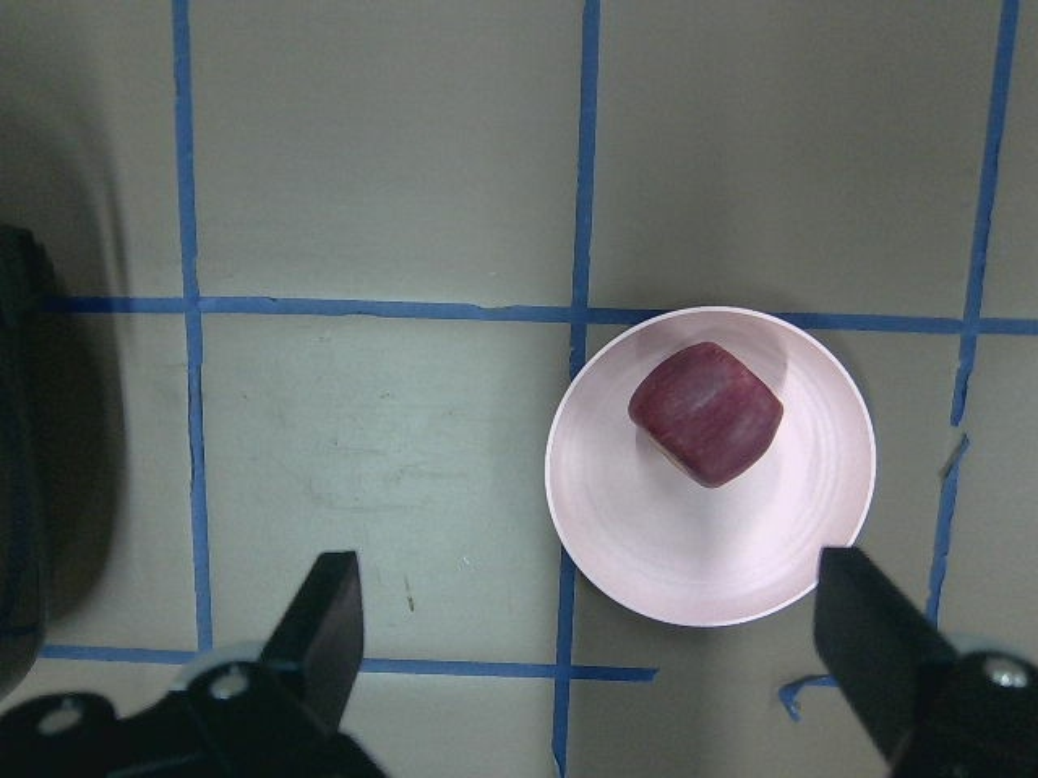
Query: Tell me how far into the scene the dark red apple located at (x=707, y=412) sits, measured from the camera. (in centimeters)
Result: 40 cm.
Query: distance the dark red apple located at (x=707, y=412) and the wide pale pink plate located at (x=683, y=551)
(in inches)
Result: Roughly 5 in in a straight line.
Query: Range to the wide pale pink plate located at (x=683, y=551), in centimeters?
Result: 49 cm.
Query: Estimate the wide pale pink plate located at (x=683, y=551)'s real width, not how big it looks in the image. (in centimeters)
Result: 20 cm, roughly.
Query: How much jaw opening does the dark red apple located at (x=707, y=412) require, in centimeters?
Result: The dark red apple located at (x=707, y=412): about 7 cm.
